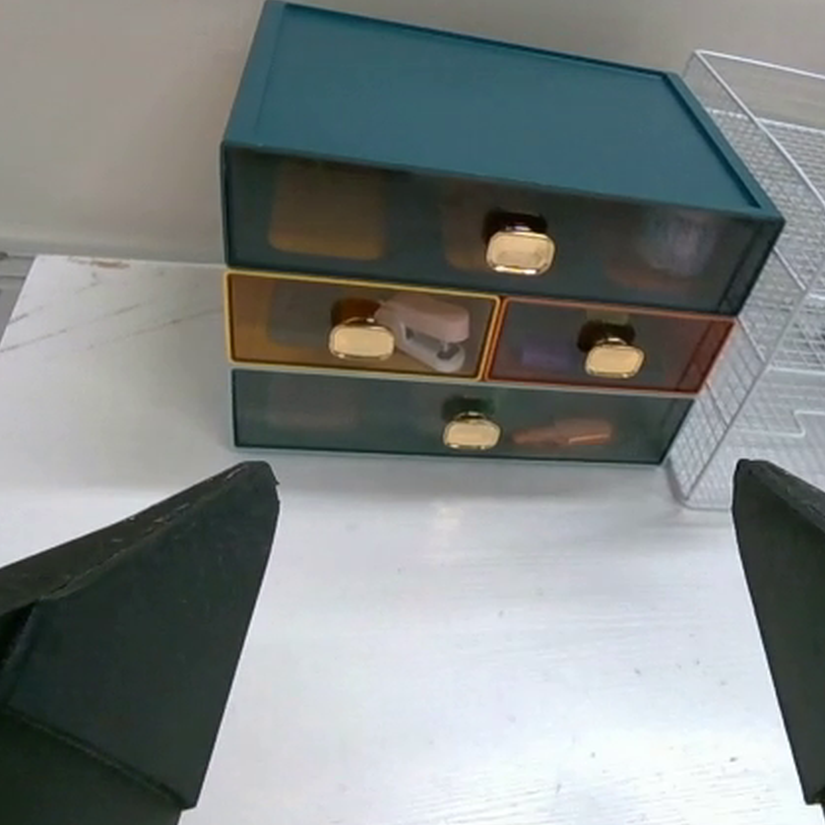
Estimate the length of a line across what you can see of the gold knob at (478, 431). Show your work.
Real size ≈ 3.8 cm
Opposite edges: (444, 431), (499, 431)
Size in pixels = 499 - 444 = 55 px
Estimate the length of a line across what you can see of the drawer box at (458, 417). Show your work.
Real size ≈ 31.6 cm
Opposite edges: (235, 408), (678, 427)
Size in pixels = √((678 - 235)² + (427 - 408)²) = 443 px
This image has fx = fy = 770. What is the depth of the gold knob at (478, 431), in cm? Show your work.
Distance from the camera = focal length · real size / size in pixels = 770 · 3.8 / 55 = 53.2 cm
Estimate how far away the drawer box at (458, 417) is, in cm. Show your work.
Distance from the camera = focal length · real size / size in pixels = 770 · 31.6 / 443 = 54.9 cm
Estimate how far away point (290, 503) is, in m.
0.514
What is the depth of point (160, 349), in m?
0.602
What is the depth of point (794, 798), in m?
0.442
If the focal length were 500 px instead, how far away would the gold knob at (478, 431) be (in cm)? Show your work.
Distance from the camera = focal length · real size / size in pixels = 500 · 3.8 / 55 = 34.5 cm
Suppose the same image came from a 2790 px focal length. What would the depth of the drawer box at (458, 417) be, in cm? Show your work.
Distance from the camera = focal length · real size / size in pixels = 2790 · 31.6 / 443 = 199.0 cm
